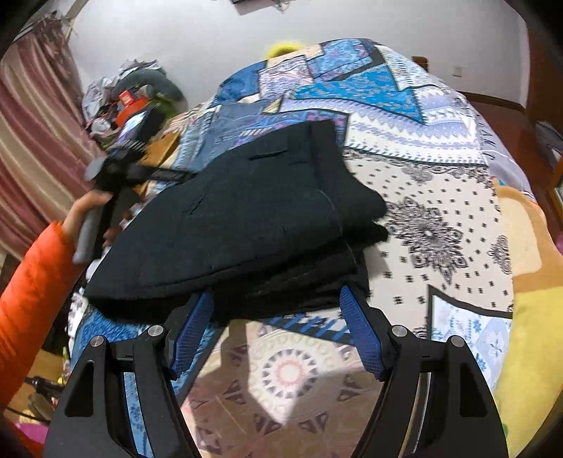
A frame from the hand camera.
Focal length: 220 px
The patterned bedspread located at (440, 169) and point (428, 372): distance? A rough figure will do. 28 cm
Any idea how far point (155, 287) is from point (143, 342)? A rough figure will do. 6 cm
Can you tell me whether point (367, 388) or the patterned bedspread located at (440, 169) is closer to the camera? Point (367, 388)
